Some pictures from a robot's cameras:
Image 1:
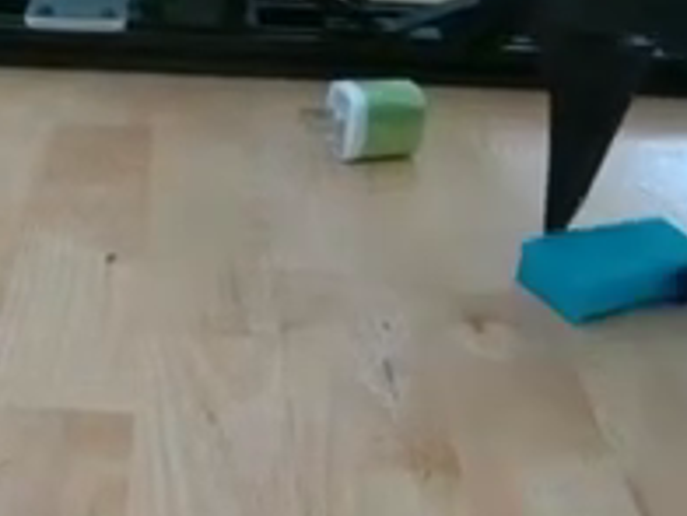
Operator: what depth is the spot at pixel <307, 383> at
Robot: It's about 353 mm away.
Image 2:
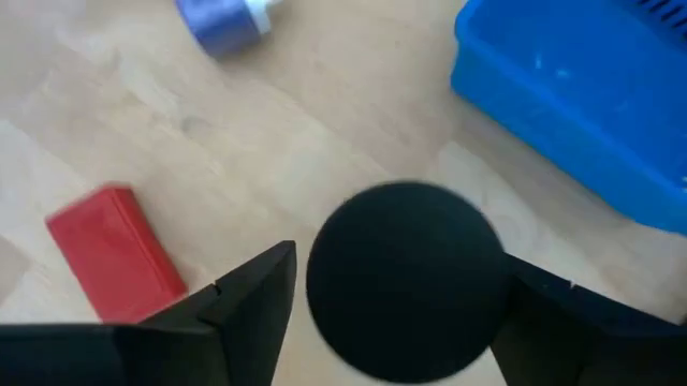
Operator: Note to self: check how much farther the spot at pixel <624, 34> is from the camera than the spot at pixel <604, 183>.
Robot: by 28 mm
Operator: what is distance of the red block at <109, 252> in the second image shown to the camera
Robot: 156 mm, roughly.
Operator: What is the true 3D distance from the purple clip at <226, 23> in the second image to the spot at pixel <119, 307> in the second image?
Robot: About 135 mm.
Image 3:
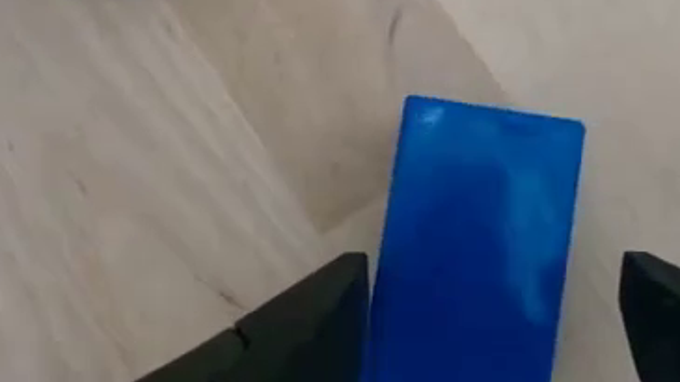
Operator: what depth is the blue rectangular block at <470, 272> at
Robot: Approximately 96 mm.
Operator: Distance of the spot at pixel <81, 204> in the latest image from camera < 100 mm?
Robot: no
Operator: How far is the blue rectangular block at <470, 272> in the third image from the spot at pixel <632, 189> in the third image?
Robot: Best guess: 47 mm.
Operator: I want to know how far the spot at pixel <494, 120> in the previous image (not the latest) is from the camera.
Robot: 179 mm.
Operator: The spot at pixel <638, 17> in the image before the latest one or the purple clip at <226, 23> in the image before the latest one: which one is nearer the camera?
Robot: Looks like the purple clip at <226, 23> in the image before the latest one.
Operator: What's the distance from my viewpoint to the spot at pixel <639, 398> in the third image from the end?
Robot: Around 371 mm.
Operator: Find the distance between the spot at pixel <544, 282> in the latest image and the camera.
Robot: I'd say 95 mm.
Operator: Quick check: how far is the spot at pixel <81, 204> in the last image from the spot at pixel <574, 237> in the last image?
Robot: Estimated: 101 mm.
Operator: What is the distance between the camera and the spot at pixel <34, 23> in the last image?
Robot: Roughly 137 mm.
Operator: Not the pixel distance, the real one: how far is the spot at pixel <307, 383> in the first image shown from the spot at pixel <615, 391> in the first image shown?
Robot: It's about 97 mm.
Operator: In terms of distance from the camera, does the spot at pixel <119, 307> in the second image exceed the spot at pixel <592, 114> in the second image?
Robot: no
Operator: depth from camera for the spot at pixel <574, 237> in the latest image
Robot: Close to 119 mm.
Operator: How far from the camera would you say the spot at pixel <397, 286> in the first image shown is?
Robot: Its depth is about 413 mm.
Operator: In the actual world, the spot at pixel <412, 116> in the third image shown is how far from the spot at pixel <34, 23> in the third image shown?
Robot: It comes to 87 mm.
